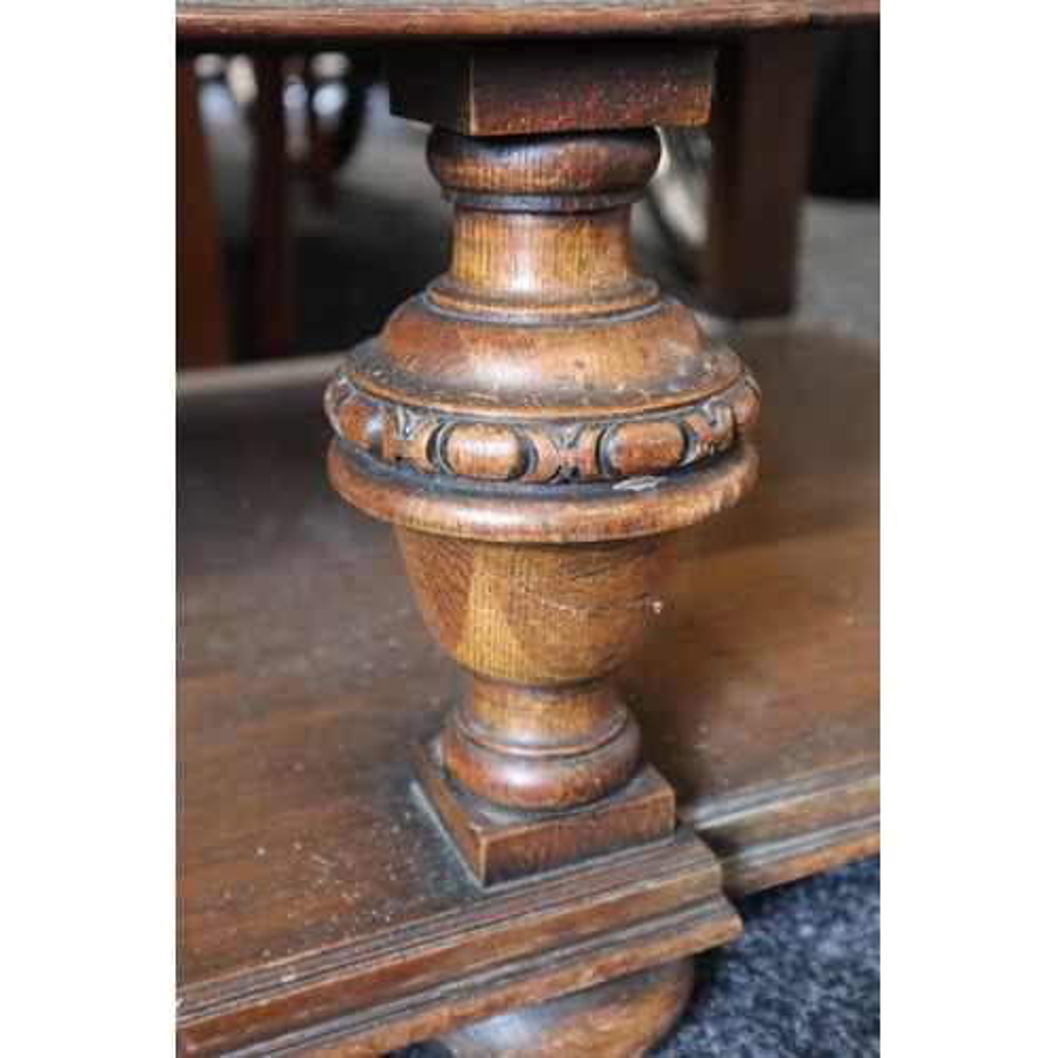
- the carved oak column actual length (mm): 280
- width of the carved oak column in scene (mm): 116
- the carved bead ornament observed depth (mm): 518
